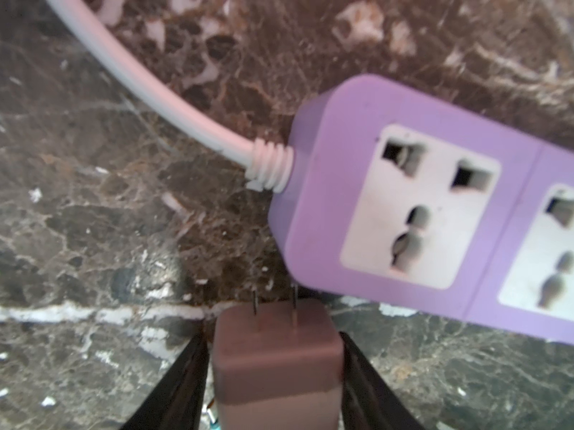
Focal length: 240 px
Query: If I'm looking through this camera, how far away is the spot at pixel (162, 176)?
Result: Looks like 7.8 cm.
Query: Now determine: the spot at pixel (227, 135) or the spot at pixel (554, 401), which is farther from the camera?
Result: The spot at pixel (554, 401) is the more distant one.
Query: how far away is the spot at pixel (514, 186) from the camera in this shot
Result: 6.6 cm or so.
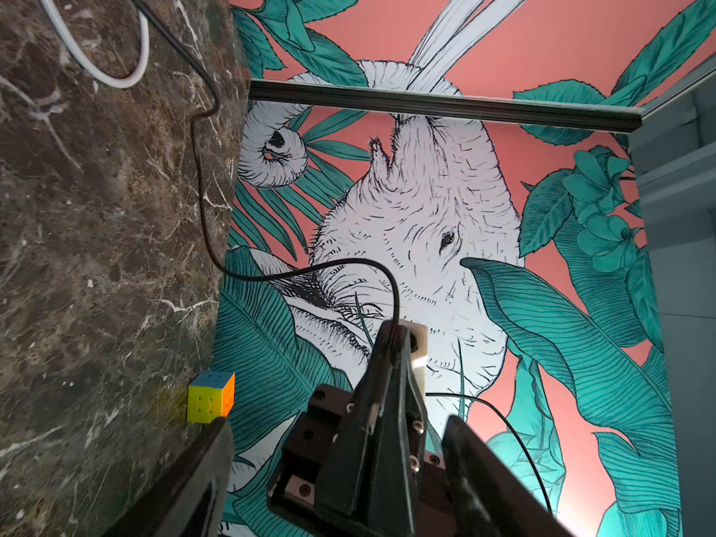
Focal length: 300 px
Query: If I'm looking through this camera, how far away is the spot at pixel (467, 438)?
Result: Looks like 8.4 cm.
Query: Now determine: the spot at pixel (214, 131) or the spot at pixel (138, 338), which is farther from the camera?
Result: The spot at pixel (214, 131) is the more distant one.
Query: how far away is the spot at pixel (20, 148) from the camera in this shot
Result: 17.9 cm or so.
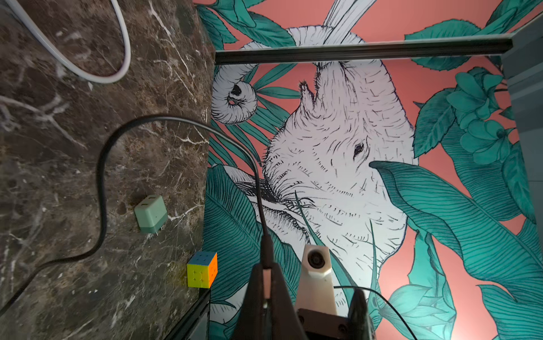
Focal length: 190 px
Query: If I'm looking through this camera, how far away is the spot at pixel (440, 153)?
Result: Looks like 58.8 cm.
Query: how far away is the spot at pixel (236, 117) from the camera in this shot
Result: 68.6 cm or so.
